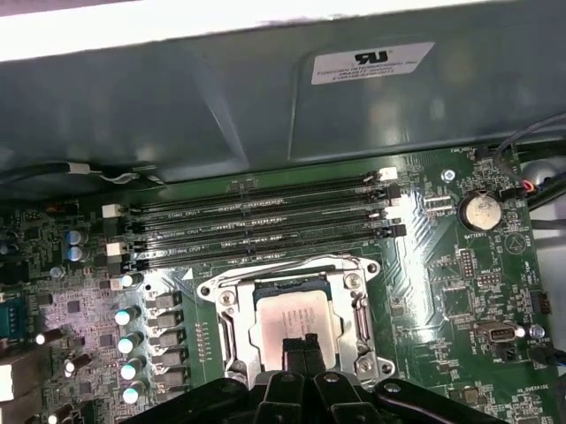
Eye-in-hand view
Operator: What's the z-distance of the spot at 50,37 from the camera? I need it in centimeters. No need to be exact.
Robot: 7
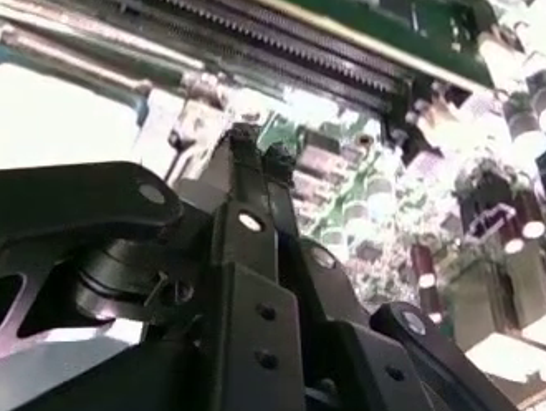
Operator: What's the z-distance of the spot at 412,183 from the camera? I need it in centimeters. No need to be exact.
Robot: 20
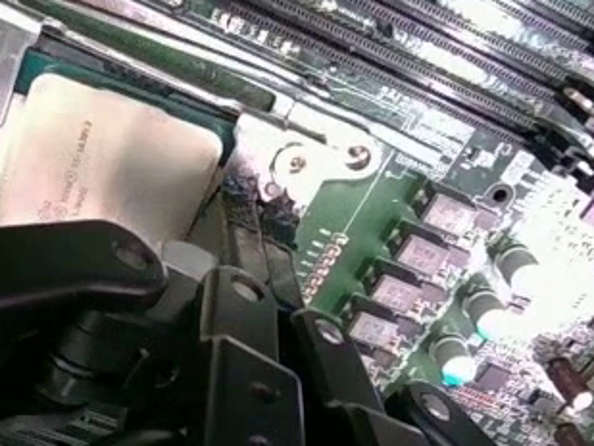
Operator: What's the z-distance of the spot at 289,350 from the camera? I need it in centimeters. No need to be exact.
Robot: 12
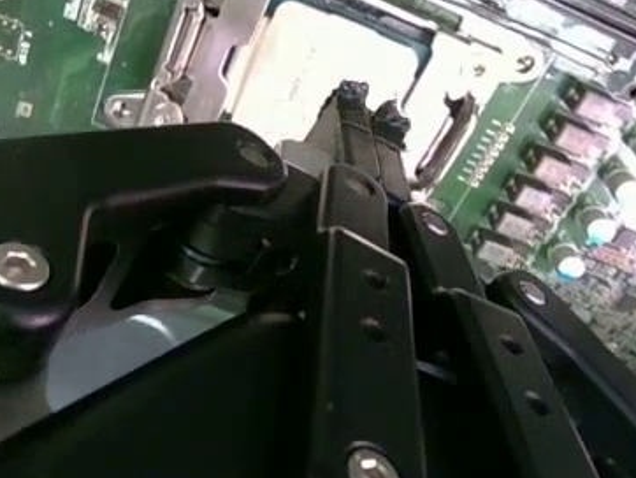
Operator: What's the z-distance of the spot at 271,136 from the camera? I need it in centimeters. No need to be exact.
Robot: 19
